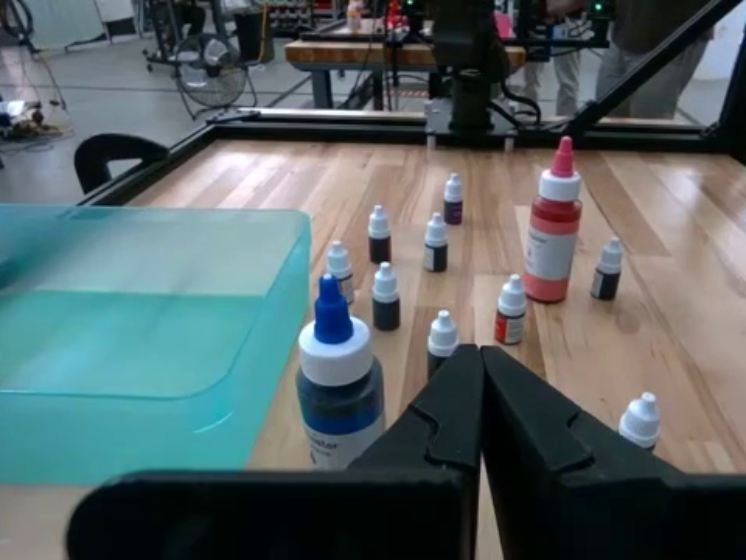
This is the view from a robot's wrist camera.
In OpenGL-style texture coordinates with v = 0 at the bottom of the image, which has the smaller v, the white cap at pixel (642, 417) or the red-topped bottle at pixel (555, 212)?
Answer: the white cap
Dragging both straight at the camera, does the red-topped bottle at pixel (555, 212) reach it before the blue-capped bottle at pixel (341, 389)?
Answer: no
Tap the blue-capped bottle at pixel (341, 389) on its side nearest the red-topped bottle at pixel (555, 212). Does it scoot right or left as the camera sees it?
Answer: left
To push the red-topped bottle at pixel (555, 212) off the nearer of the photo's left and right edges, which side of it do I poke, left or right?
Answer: left
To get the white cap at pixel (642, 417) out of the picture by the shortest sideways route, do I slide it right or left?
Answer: right
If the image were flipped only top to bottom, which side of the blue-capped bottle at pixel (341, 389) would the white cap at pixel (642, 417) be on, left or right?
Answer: right
